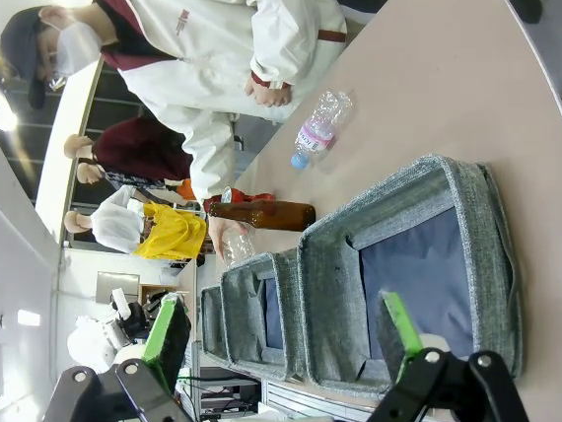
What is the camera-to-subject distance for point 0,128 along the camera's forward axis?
385.3 centimetres

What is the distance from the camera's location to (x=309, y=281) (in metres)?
0.51

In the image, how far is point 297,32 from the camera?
59.3 centimetres

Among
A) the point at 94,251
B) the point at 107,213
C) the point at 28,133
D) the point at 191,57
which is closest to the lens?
the point at 191,57

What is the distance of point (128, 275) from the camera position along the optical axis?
5.93m

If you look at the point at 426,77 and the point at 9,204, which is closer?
the point at 426,77

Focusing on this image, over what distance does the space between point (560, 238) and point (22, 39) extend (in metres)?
0.93

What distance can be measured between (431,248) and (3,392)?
3.67 meters

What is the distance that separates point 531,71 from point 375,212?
0.25 m

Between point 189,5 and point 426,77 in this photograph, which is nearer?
point 426,77

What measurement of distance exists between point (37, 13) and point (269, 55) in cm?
51.6

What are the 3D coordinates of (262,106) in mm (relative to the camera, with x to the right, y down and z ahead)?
(-44, -255, 847)

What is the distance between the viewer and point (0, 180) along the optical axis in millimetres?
2788

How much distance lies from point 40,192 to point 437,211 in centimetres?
652.7

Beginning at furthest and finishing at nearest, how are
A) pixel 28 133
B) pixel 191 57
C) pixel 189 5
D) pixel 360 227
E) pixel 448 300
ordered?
pixel 28 133, pixel 191 57, pixel 189 5, pixel 360 227, pixel 448 300

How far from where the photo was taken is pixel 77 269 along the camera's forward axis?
18.347ft

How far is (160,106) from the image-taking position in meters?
0.83

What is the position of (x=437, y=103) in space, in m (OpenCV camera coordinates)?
(0.193, -0.132, 0.396)

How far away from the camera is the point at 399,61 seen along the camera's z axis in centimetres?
45.9

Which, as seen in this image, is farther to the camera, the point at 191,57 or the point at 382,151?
the point at 191,57

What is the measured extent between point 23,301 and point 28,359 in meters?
0.75

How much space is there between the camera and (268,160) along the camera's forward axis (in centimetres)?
90.2

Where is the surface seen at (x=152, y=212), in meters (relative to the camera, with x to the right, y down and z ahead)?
(-1.013, 0.012, 2.681)
